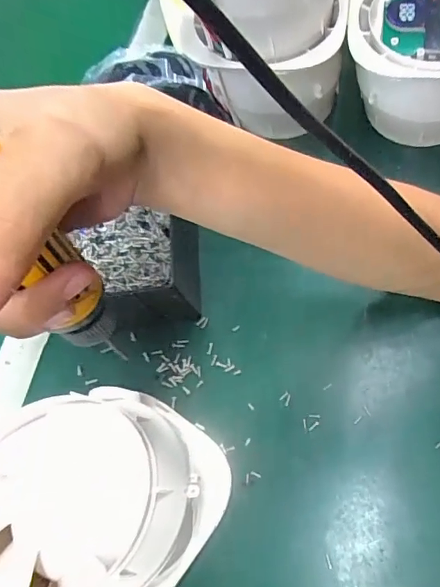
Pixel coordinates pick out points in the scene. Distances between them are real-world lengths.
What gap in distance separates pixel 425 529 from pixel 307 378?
140mm

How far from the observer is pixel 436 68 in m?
0.327

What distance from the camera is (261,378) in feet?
1.224

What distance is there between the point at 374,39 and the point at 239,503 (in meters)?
0.381

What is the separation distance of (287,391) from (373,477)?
93 millimetres

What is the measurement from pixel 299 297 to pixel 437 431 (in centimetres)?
15.5

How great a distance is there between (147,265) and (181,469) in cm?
16.6

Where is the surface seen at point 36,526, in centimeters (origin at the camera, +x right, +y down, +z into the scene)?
(-9.9, 13.7, 30.0)

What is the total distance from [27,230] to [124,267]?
0.869ft

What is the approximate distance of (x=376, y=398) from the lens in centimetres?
34.0

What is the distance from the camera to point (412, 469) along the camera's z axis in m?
0.316

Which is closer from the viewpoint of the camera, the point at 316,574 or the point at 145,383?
the point at 316,574

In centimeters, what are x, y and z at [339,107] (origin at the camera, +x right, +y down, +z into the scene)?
(12.7, -19.1, 45.9)

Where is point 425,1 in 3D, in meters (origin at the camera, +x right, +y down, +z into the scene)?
(0.170, -0.239, 0.349)

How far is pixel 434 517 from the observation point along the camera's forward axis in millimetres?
300

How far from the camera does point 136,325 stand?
0.422 metres

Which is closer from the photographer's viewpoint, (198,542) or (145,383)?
(198,542)

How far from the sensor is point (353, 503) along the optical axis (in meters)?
0.321

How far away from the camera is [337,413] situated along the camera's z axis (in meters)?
0.346

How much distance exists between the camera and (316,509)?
12.92 inches
